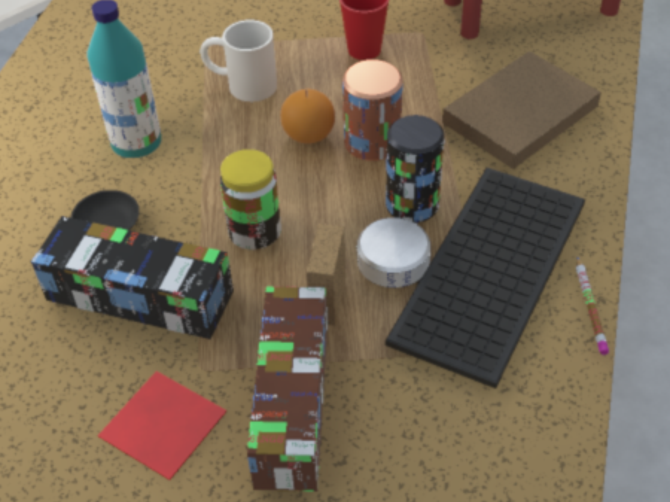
The tile @ <163, 425> has a depth from the camera of 104 centimetres.
The camera is separated from the point at <441, 285> by 114 centimetres.
The range from the camera to the point at <30, 66> is 144 centimetres.
